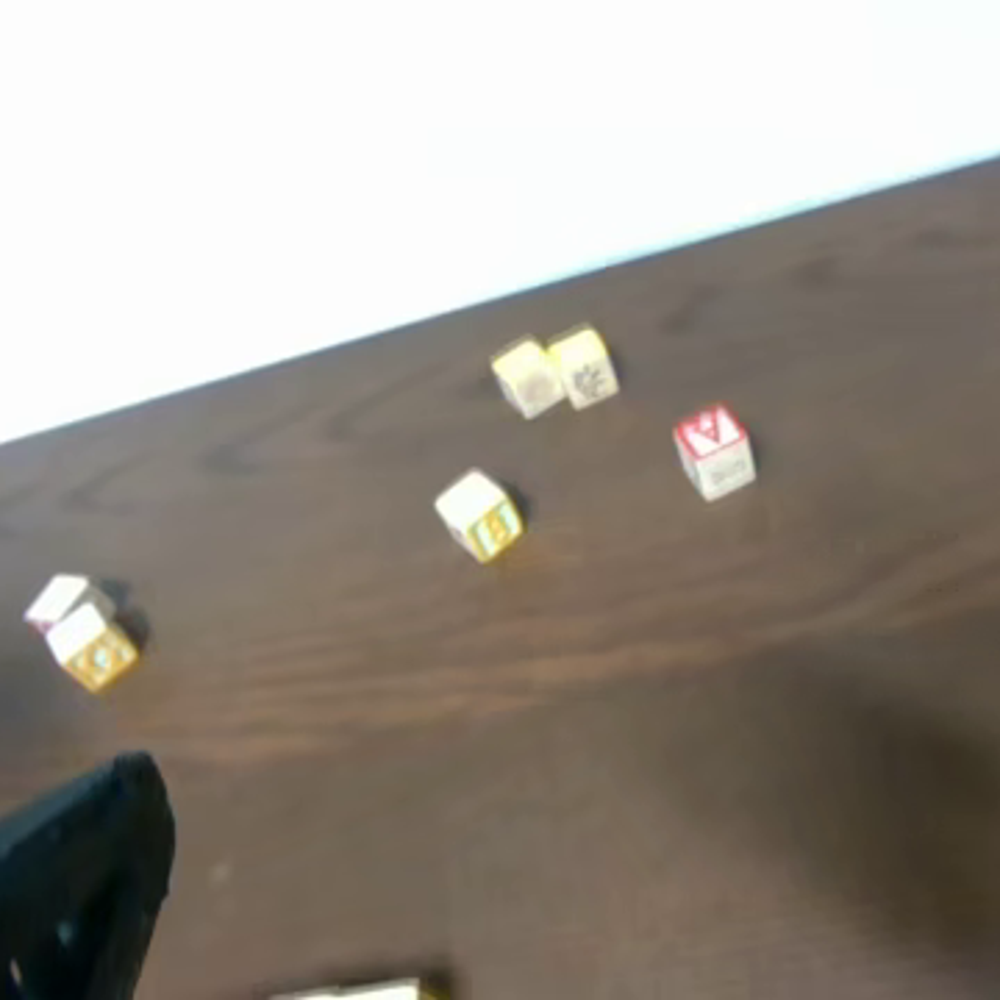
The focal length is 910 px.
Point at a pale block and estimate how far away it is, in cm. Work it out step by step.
Position in the image: (579, 348)
Edges: (569, 334), (601, 402)
Apparent span = √((601 - 569)² + (402 - 334)²) = 75 px
Physical span ≈ 4.4 cm
Distance = focal length · physical span / apparent span = 910 · 4.4 / 75 = 53.4 cm
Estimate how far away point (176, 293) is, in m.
0.639
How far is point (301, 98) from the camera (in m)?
0.550
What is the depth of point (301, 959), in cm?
36.1
